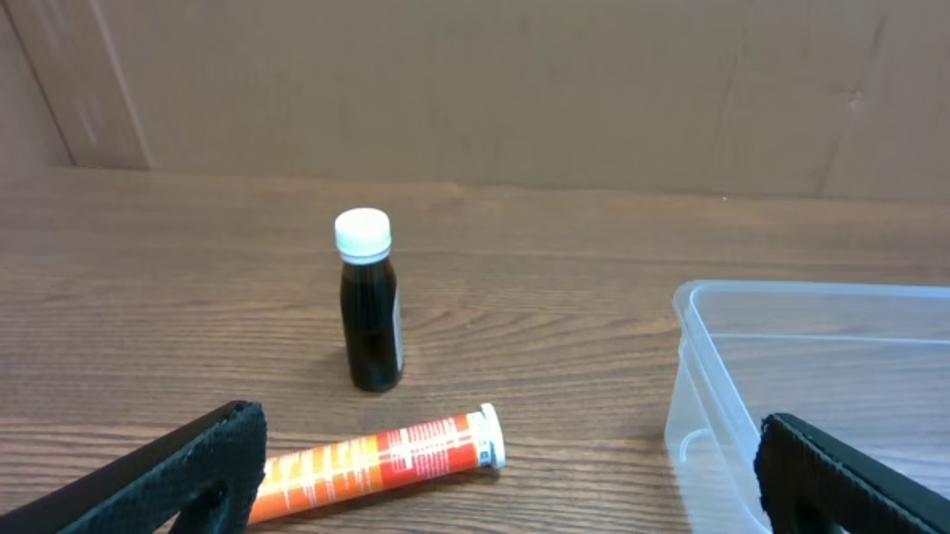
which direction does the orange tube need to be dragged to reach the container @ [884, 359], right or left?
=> Right
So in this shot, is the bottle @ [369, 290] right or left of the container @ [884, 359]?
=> Left
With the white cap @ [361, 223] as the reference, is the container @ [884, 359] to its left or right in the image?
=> Right
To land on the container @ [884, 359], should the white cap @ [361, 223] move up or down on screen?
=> Down
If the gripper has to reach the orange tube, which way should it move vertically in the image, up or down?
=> Down
